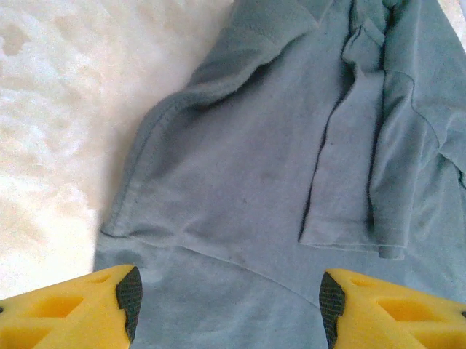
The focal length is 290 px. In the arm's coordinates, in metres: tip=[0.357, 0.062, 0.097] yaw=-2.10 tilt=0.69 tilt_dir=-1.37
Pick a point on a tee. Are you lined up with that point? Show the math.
Tee: at (255, 182)
Where the gripper would land, going straight down: (155, 234)
Offset right in the image ≈ 0.069 m
Offset up in the image ≈ 0.029 m
Image right, in the arm's axes = (cos(yaw), sin(yaw)) = (cos(-2.10), sin(-2.10)) = (-0.505, -0.863)
Image up, in the arm's axes = (-sin(yaw), cos(yaw)) = (0.863, -0.505)
Move = offset right * image right + offset up * image up = 0.069 * (-0.505, -0.863) + 0.029 * (0.863, -0.505) = (-0.010, -0.074) m
New position = tip + move = (0.357, 0.062) + (-0.010, -0.074) = (0.347, -0.012) m
Distance to move = sqrt((-0.010)^2 + (-0.074)^2) = 0.075 m
Lined up (within 0.02 m)? 0.075 >= 0.02, so no
